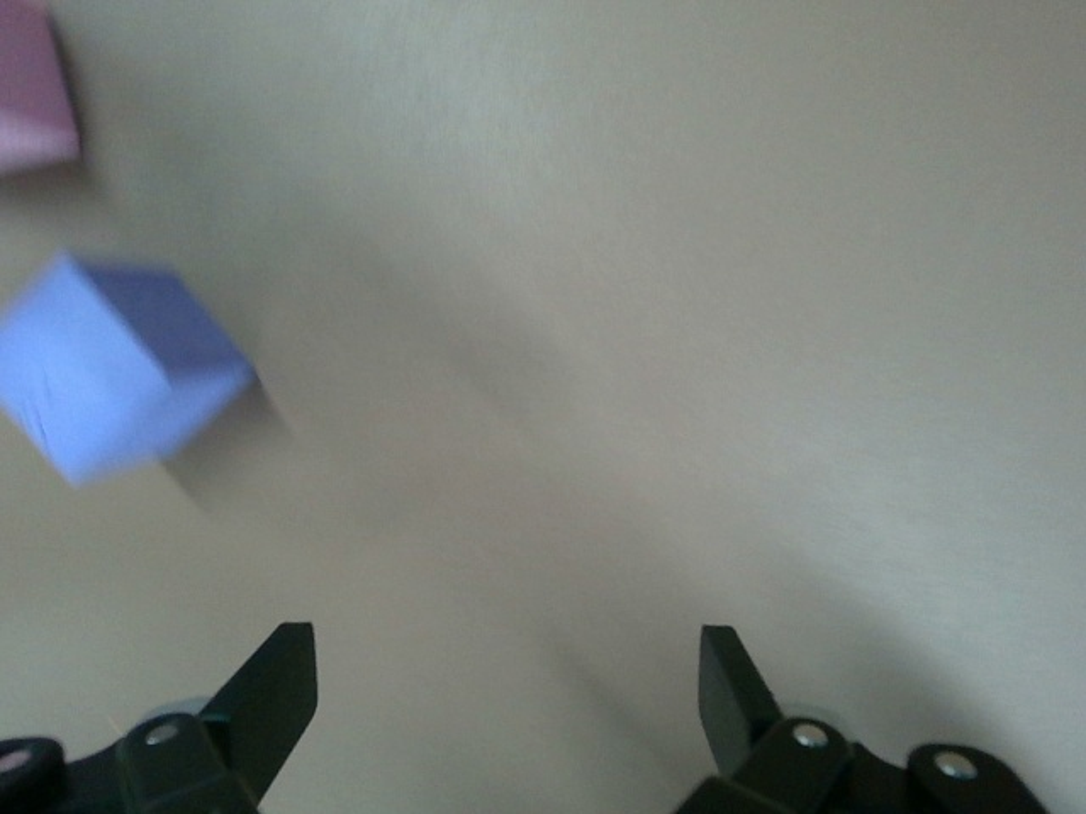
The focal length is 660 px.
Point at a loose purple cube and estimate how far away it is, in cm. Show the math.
Position in the image: (111, 365)
Edge pixels: (28, 433), (188, 292)
Size in pixels = sqrt((188 - 28)**2 + (433 - 292)**2) = 213 px
Real size ~ 8.3 cm
Distance = focal length * real size / size in pixels = 660 * 8.3 / 213 = 25.7 cm
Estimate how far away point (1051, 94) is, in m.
0.25
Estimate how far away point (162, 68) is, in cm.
28.3
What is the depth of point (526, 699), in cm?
30.8
